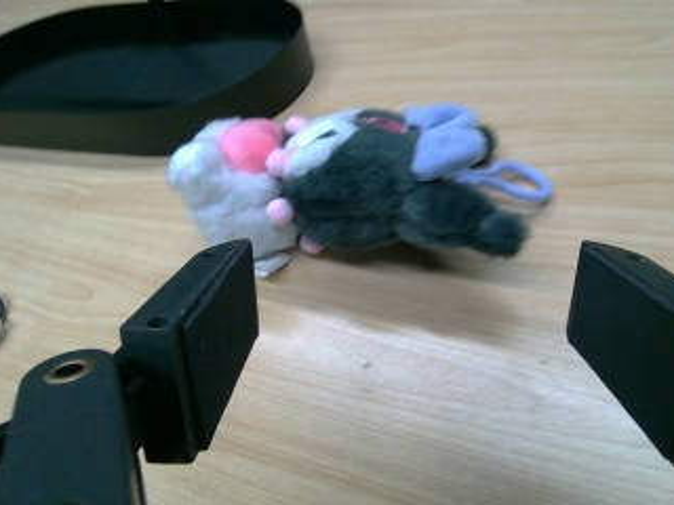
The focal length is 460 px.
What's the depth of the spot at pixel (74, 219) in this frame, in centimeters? Approx. 25.5 cm.
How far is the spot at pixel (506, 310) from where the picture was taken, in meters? Approx. 0.156 m.
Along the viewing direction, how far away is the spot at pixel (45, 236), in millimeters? Approx. 251 mm.
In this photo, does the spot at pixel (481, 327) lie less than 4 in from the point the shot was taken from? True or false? False.
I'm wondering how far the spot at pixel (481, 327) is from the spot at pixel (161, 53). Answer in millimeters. Approx. 343 mm.
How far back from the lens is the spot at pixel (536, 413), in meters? Approx. 0.131 m.
